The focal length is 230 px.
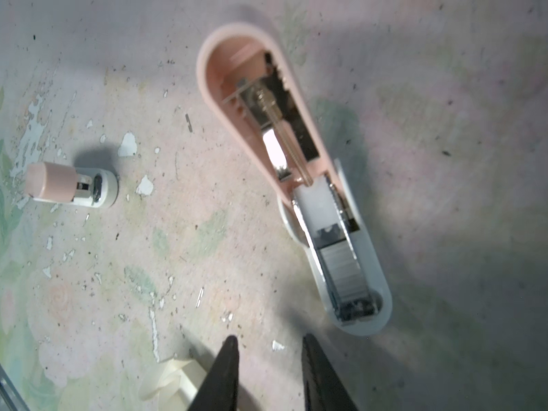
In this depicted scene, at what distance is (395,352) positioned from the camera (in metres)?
0.094

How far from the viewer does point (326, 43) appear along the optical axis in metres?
0.116

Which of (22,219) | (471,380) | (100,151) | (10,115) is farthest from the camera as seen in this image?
(10,115)

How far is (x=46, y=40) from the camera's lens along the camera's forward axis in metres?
0.224

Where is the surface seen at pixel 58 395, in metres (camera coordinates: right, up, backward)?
(-0.182, -0.149, -0.183)

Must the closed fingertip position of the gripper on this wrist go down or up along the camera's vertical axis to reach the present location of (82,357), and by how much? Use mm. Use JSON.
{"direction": "down", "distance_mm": 58}

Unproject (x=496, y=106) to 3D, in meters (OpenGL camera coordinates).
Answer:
(0.082, 0.034, -0.089)

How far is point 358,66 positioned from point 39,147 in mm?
287

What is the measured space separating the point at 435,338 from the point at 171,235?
0.143 meters

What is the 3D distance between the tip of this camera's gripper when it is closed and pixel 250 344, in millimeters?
32

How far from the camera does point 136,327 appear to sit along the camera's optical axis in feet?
0.500

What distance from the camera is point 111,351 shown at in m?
0.161

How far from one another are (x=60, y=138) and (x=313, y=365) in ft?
0.871

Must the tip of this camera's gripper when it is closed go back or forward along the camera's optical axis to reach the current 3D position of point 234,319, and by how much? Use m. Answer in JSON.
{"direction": "forward", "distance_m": 0.032}

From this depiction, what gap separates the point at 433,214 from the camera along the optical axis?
3.68 inches

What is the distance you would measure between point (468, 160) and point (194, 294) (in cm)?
14.5

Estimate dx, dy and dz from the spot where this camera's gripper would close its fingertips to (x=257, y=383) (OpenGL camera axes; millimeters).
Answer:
(-5, -32, -24)

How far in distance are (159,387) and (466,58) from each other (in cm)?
21.6

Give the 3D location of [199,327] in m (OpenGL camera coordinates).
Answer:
(-0.044, -0.068, -0.133)

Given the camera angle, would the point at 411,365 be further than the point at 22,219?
No

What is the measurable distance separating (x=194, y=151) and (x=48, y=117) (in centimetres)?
18.5

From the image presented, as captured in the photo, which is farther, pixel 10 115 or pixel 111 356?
pixel 10 115

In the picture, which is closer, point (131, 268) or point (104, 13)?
point (131, 268)

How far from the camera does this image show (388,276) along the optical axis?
98 millimetres

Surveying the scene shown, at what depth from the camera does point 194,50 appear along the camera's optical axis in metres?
0.149

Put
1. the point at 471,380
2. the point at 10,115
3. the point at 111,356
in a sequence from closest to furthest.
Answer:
the point at 471,380
the point at 111,356
the point at 10,115

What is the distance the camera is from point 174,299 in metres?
0.141
